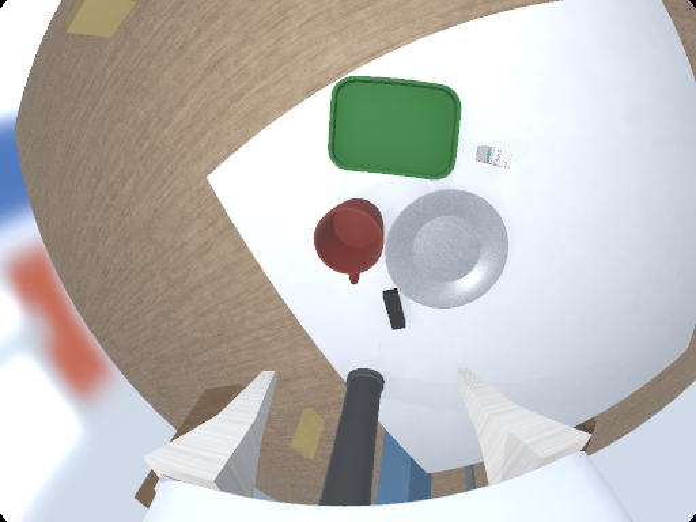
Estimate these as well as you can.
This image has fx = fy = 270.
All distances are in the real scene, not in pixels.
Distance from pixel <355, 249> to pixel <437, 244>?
5 inches.
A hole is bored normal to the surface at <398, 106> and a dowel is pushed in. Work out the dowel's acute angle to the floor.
90 degrees.
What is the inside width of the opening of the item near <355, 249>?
3 inches.
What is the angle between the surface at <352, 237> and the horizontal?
1 degree.
